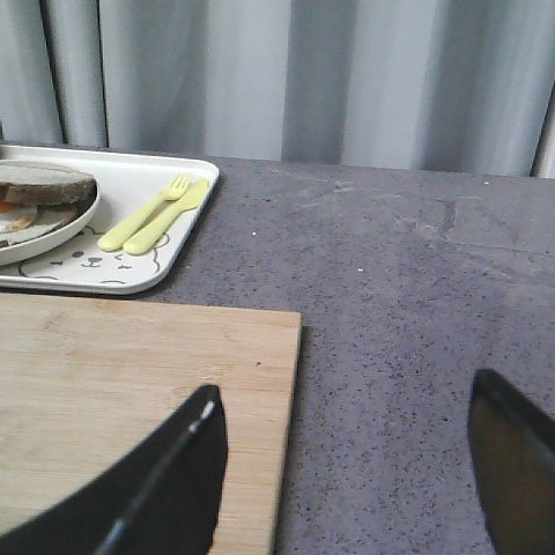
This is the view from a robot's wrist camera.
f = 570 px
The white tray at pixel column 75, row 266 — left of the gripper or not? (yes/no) yes
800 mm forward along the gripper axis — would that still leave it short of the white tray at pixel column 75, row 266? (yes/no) no
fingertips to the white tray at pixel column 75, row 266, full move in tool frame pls left by 231 mm; down by 102 mm; forward by 356 mm
